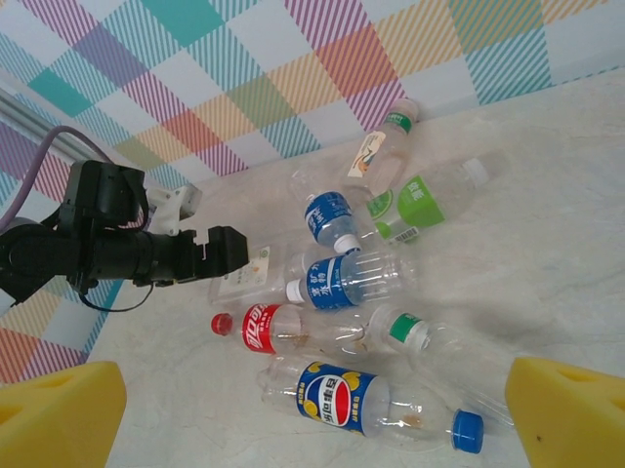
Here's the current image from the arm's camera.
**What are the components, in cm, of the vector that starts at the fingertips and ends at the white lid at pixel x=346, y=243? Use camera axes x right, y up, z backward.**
[4.7, 2.5, -39.4]

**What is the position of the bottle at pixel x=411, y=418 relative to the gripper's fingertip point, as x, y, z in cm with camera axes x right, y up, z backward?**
[10.1, -14.6, -28.2]

